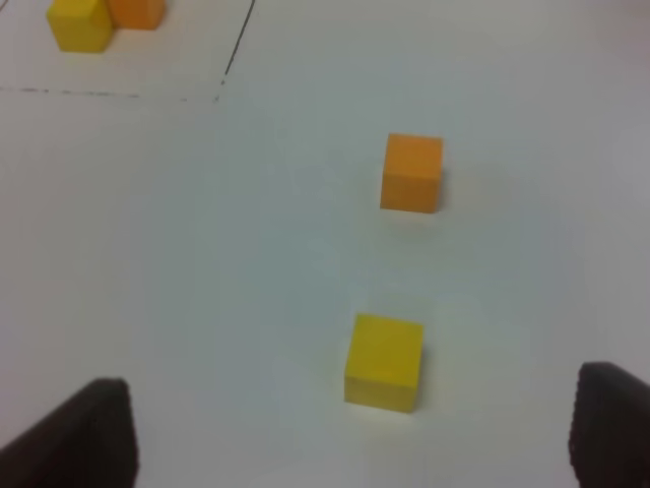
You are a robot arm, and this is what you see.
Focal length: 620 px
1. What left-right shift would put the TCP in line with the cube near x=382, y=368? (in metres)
Best guess: 0.034 metres right.
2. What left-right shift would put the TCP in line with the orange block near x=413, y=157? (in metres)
Best guess: 0.070 metres right.
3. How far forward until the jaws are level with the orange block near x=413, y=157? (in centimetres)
33.5 centimetres along the approach axis.
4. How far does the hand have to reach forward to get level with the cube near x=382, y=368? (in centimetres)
That'd be 19.2 centimetres.
